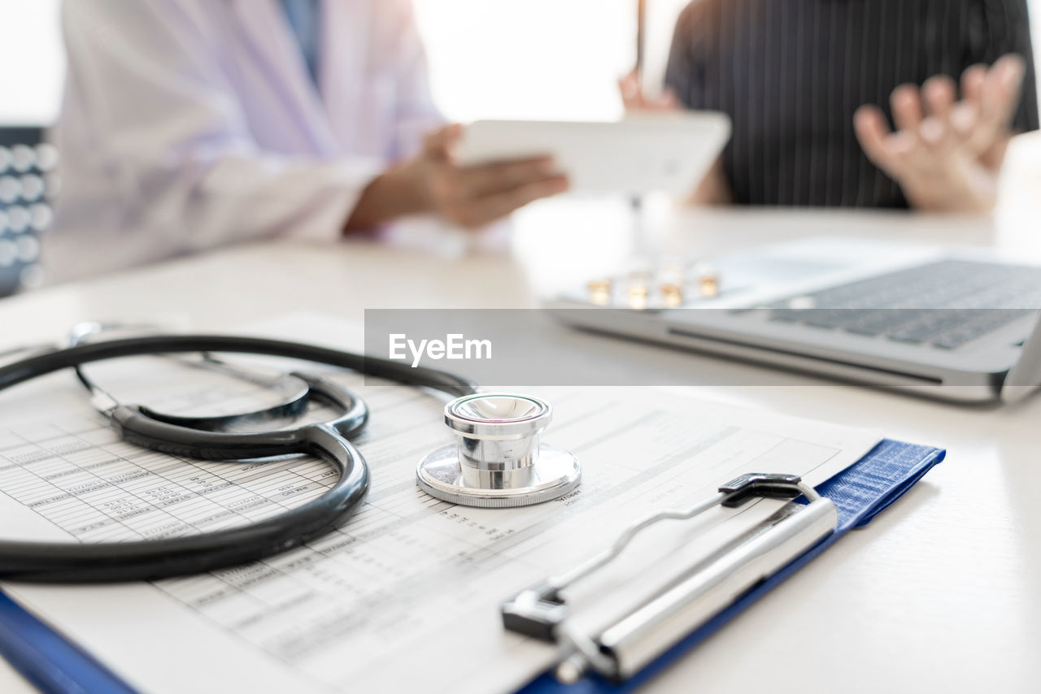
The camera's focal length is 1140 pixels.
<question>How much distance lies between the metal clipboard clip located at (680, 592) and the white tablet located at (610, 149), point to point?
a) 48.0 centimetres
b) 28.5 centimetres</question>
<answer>a) 48.0 centimetres</answer>
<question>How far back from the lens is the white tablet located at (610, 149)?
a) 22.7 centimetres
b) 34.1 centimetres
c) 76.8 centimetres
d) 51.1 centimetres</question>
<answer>c) 76.8 centimetres</answer>
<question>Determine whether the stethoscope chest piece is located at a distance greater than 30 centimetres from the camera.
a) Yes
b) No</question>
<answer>a) Yes</answer>
